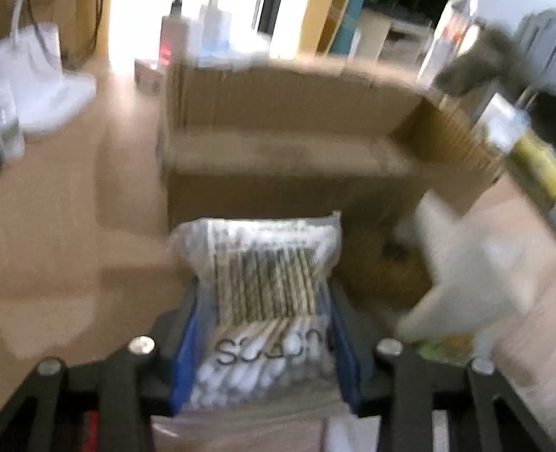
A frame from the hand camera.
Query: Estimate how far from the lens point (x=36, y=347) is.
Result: The depth is 12.5 centimeters.
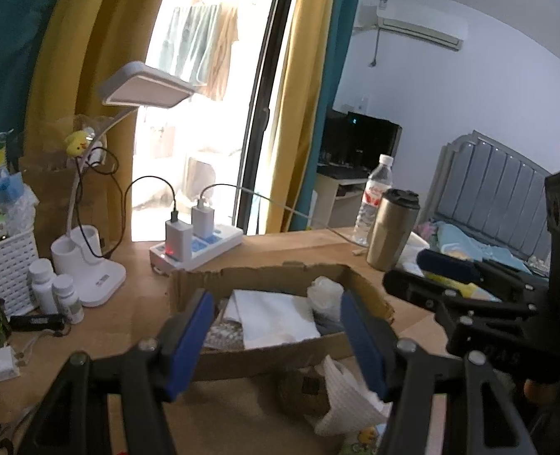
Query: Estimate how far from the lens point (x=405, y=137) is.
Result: The depth is 192.3 centimeters.
